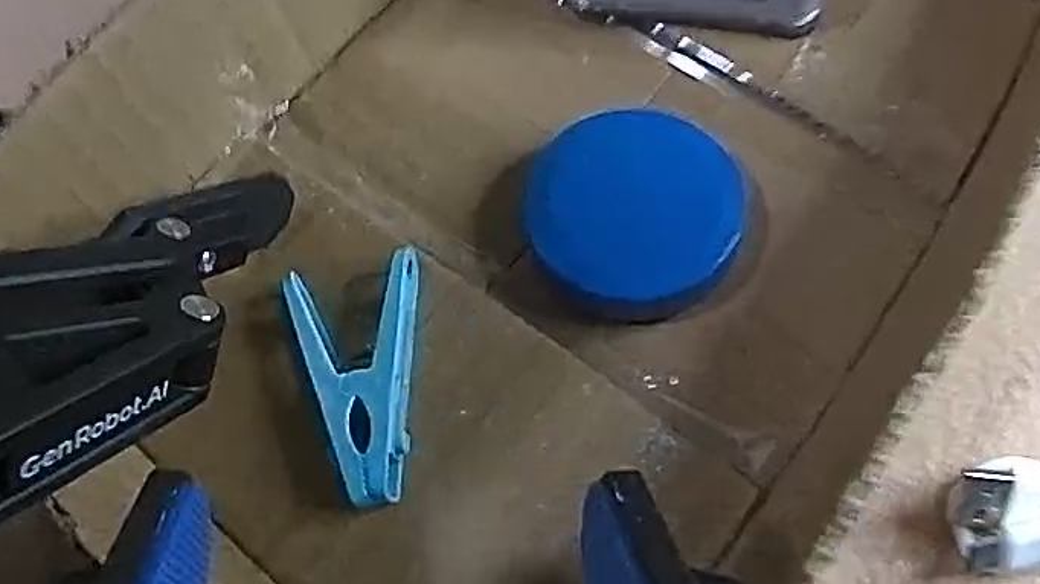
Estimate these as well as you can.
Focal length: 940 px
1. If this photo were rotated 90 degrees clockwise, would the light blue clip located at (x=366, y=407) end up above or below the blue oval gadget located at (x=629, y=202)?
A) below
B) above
B
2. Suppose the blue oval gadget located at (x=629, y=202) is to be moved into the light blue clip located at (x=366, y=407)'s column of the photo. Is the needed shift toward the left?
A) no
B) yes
B
